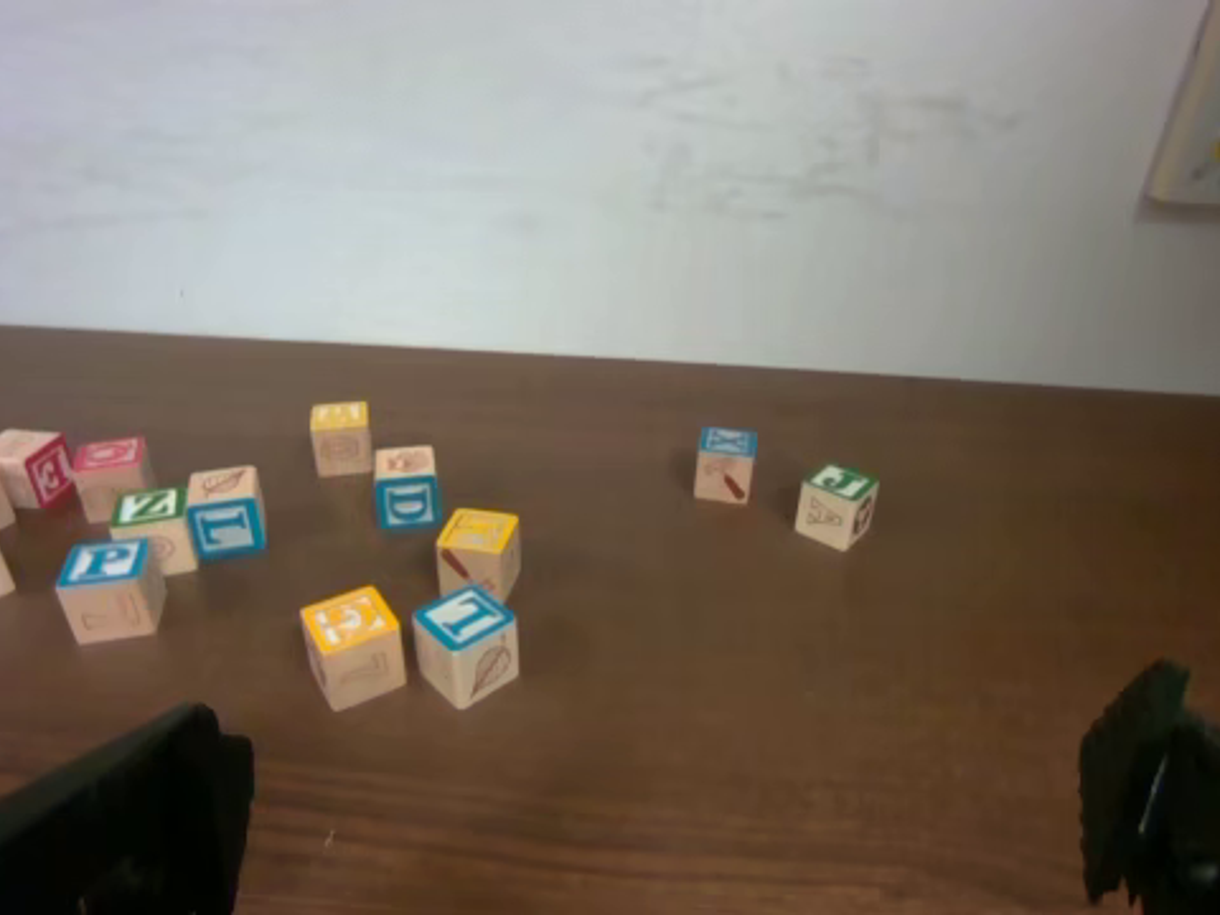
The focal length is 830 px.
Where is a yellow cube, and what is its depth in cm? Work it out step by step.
Location: (352, 644)
Opposite edges: (337, 595), (374, 698)
Span in the image = √((374 − 337)² + (698 − 595)²) = 109 px
True span ≈ 4.3 cm
Distance = focal length × true span ÷ span in the image = 830 × 4.3 ÷ 109 = 32.7 cm
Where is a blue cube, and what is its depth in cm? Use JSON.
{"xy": [463, 644], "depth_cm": 31.2}
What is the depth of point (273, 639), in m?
0.355
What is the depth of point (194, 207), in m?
0.592
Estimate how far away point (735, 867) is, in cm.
27.1
